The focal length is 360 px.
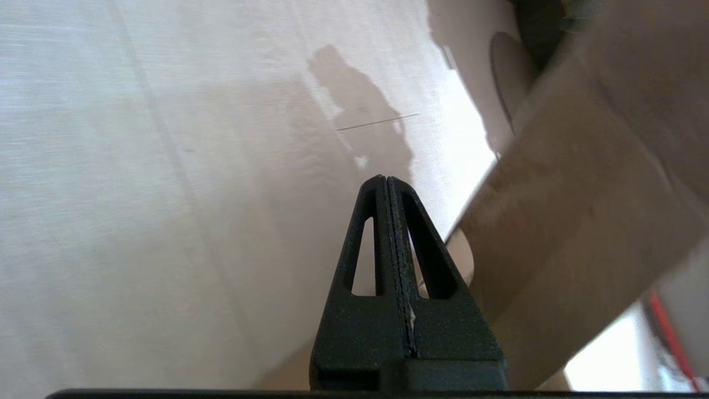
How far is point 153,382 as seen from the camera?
271 millimetres

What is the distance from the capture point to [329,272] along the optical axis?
40.6cm
